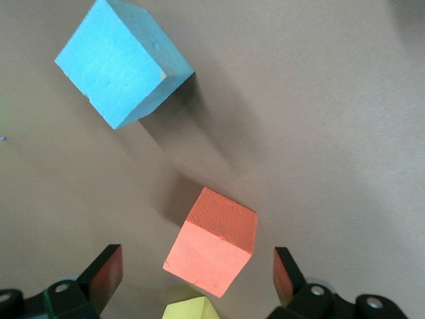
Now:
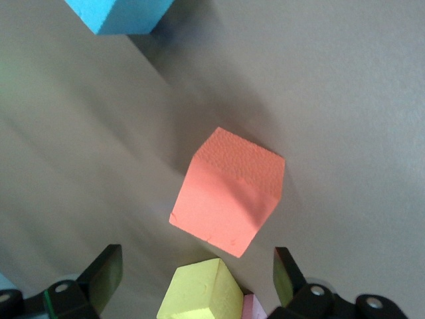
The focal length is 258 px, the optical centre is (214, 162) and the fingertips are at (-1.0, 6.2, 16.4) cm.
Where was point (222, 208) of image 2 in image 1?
[207, 258]
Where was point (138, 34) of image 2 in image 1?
[144, 116]
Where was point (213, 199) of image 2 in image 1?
[200, 252]
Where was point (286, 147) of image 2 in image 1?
[258, 205]
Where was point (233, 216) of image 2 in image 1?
[216, 264]
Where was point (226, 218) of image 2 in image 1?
[210, 267]
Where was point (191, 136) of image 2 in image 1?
[182, 193]
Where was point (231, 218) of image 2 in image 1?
[215, 267]
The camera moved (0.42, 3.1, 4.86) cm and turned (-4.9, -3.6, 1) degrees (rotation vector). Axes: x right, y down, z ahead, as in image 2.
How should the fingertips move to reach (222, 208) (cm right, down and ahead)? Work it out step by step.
Same point in image 1: (207, 258)
Lens distortion: small
With the camera's turn undone = (207, 258) rotated by (4.9, 3.6, -1) degrees = (225, 234)
Disparity in y = 234 - 208 = 26 px
Pixels from centre = 234 - 162 = 72 px
Depth = (focal length · move down - pixels from centre · move ahead) / disparity = (258 · 3.1 - 72 · 4.86) / 26 = (799.8 - 349.92) / 26 = 449.88 / 26 = 17.3 cm
Right of the camera = (x - centre x) · depth / focal length = (222 - 214) · 17.3 / 258 = 0.5 cm
Down from the camera = (y - centre y) · depth / focal length = (208 - 162) · 17.3 / 258 = 3.1 cm
Offset = (right, down, depth) - fingertips = (0.5, 3.1, 17.3) - (-1.0, 6.2, 16.4) = (1.5, -3.1, 0.9) cm
Is that point where the fingertips would close? no
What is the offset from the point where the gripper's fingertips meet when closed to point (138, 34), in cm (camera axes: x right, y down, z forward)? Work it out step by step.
Same point in image 1: (144, 116)
Lens distortion: small
With the camera's turn undone = (144, 116) rotated by (4.9, 3.6, -1) degrees = (159, 95)
Disparity in y = 95 - 34 = 61 px
Pixels from centre = 95 - 162 = -67 px
Depth = (focal length · move down - pixels from centre · move ahead) / disparity = (258 · 3.1 - (-67) · 4.86) / 61 = (799.8 - (-325.62)) / 61 = 1125.42 / 61 = 18.4 cm
Right of the camera = (x - centre x) · depth / focal length = (138 - 214) · 18.4 / 258 = -5.4 cm
Down from the camera = (y - centre y) · depth / focal length = (34 - 162) · 18.4 / 258 = -9.1 cm
Offset = (right, down, depth) - fingertips = (-5.4, -9.1, 18.4) - (-1.0, 6.2, 16.4) = (-4.4, -15.3, 2.0) cm
Is that point where the fingertips would close? no
